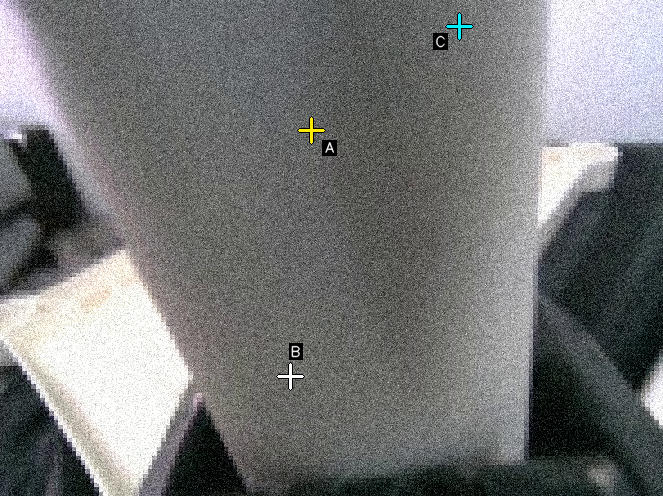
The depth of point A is 46 mm.
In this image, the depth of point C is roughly 44 mm.
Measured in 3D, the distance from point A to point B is 34 mm.
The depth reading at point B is 59 mm.
